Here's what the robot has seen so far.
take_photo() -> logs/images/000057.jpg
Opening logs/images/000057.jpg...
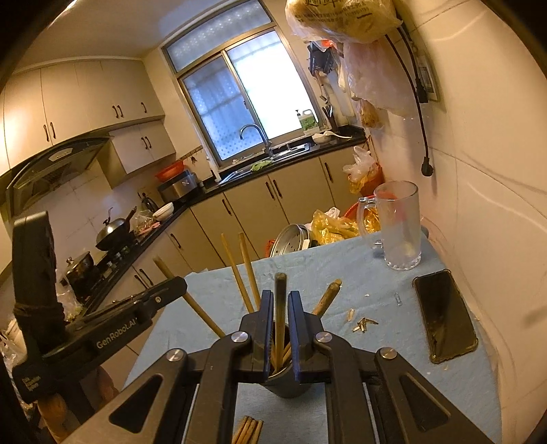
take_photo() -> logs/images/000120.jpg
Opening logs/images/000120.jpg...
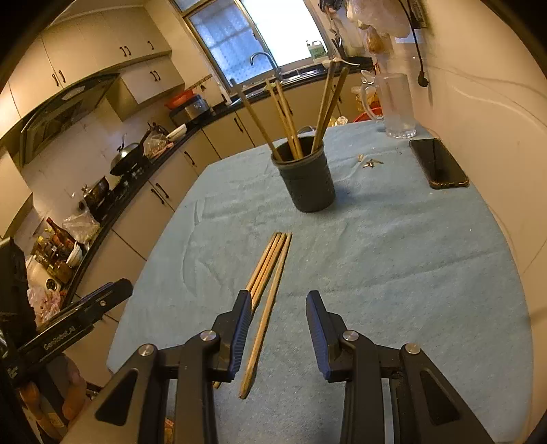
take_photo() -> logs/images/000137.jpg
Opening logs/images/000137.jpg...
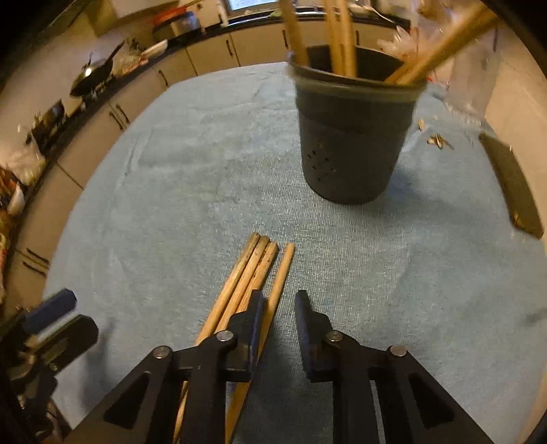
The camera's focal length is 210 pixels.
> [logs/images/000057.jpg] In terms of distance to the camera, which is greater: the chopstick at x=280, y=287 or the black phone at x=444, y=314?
black phone
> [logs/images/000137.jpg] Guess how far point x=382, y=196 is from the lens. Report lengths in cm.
15.0
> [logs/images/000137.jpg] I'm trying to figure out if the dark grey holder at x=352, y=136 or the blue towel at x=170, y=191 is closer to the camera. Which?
dark grey holder
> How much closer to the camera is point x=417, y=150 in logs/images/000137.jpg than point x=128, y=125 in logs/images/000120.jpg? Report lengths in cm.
116.4
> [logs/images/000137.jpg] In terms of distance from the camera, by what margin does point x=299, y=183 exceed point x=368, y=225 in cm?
2.5
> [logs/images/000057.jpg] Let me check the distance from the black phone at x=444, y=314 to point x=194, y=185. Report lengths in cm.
179.5
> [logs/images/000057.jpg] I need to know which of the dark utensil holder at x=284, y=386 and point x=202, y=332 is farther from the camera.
point x=202, y=332
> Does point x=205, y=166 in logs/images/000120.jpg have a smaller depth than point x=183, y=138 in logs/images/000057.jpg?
Yes.
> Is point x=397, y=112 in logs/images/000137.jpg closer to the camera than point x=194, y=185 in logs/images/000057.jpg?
Yes.
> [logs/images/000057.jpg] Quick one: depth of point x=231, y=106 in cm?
173.2
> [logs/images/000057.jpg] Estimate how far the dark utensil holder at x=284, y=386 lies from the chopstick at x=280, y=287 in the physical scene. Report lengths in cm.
17.6
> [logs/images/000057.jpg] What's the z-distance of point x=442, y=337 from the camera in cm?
20.2
